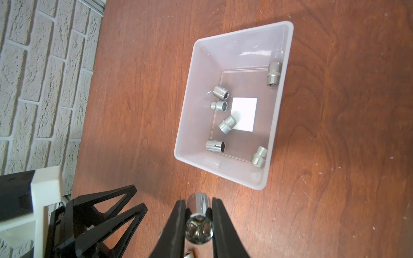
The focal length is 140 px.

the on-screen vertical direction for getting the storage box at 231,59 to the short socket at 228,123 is down
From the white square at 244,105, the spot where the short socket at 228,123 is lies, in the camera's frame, 0.024 m to the left, 0.025 m down and 0.002 m back.
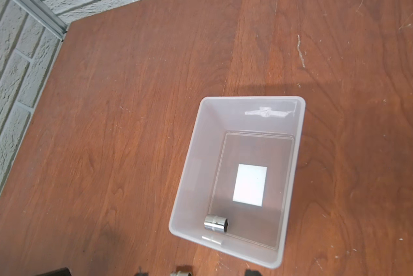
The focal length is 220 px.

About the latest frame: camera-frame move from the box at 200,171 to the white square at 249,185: 0.061 m to the right, 0.017 m down and 0.010 m forward
